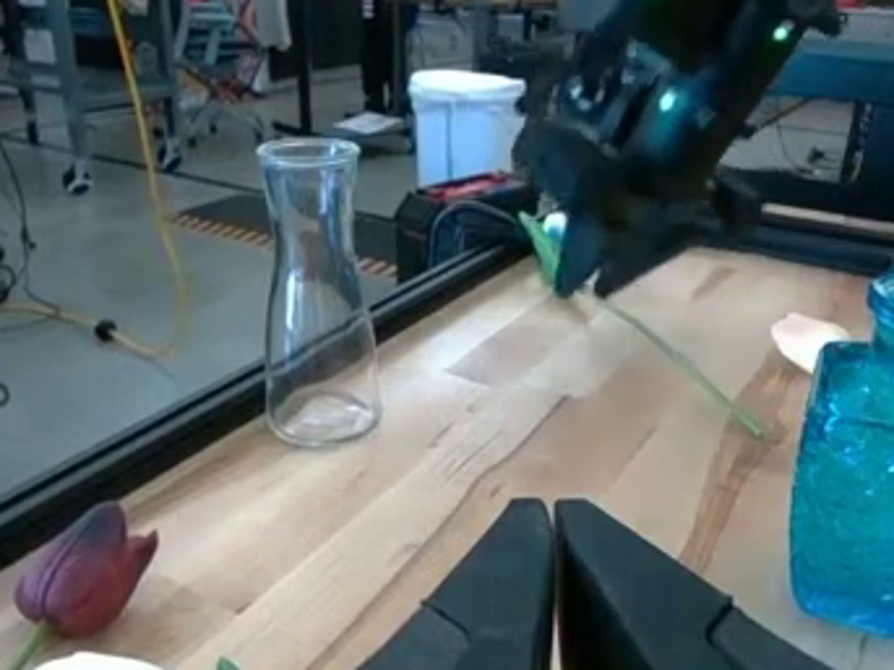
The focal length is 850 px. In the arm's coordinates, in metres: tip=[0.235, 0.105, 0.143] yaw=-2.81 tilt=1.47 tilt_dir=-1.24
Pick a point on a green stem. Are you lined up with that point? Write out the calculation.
Green stem: at (684, 363)
Going straight down, the gripper lands: below the image
Error right in the image: about 0.121 m
Error up in the image: about 0.387 m
Image right, in the arm's axes = (cos(yaw), sin(yaw)) = (cos(-2.81), sin(-2.81)) = (-0.946, -0.326)
Image up, in the arm's axes = (-sin(yaw), cos(yaw)) = (0.326, -0.946)
Move = error right * image right + error up * image up = 0.121 * (-0.946, -0.326) + 0.387 * (0.326, -0.946) = (0.012, -0.406) m
New position = tip + move = (0.235, 0.105) + (0.012, -0.406) = (0.247, -0.301) m
Distance to move = sqrt(0.012^2 + (-0.406)^2) = 0.406 m
Lined up (within 0.02 m)? 0.406 >= 0.02, so no
